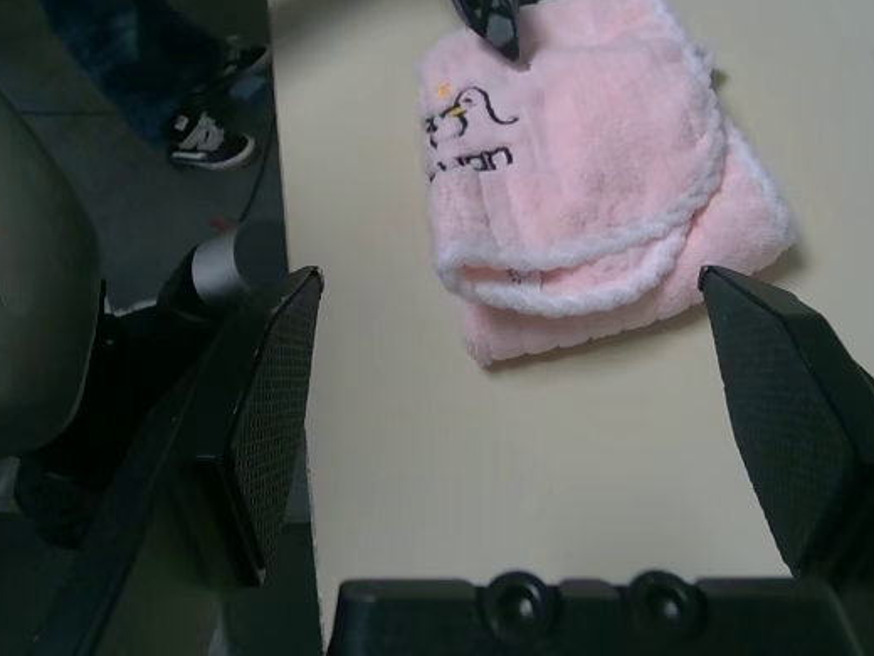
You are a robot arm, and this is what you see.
Input: Which half of the frame is the worse place to drop a tool that must not touch the pink towel at 590,172, left or right?
Output: right
Input: To put the pink towel at 590,172 at the image centre by turning the camera, should the camera turn left or right?
Output: right
